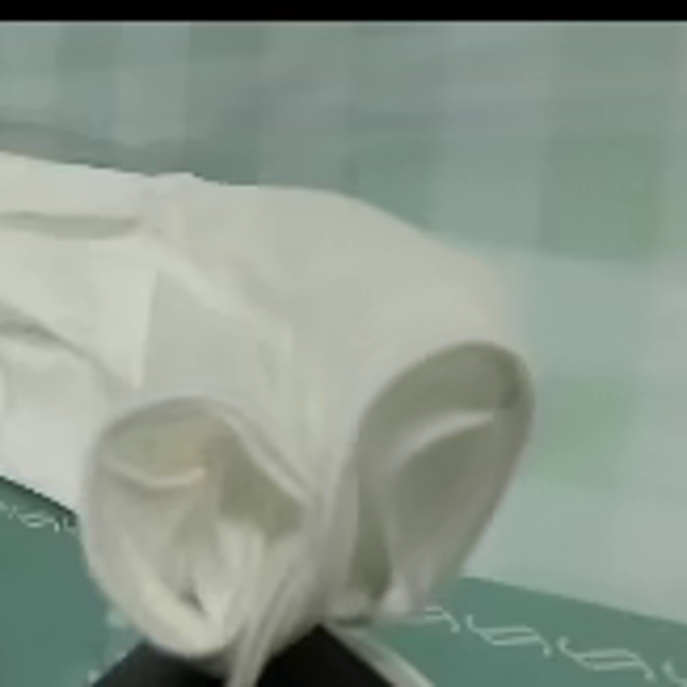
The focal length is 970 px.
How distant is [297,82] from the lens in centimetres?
38.3

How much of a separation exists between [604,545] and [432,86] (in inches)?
6.69

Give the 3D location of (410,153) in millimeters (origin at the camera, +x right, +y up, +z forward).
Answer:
(24, 68, 361)

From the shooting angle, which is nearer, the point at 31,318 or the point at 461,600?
the point at 461,600

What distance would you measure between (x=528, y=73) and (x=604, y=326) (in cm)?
8.8

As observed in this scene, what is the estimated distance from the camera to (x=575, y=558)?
0.336 metres

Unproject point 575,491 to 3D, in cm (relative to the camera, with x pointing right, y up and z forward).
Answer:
(7.8, -5.0, 33.5)

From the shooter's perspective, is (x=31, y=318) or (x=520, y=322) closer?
(x=520, y=322)

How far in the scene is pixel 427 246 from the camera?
0.359 m

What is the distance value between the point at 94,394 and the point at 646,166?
24.5 centimetres

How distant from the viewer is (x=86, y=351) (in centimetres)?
43.1

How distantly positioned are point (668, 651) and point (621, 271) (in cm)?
12.4

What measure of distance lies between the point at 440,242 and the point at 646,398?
89 millimetres

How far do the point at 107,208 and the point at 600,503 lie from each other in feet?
0.795

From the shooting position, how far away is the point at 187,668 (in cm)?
14.5

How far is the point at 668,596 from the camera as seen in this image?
1.057 feet

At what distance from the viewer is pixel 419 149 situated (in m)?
0.360

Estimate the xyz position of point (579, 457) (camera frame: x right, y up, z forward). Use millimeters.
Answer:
(79, -39, 334)

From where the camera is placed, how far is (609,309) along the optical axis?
329mm

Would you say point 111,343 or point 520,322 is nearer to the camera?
point 520,322

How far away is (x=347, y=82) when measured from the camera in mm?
373
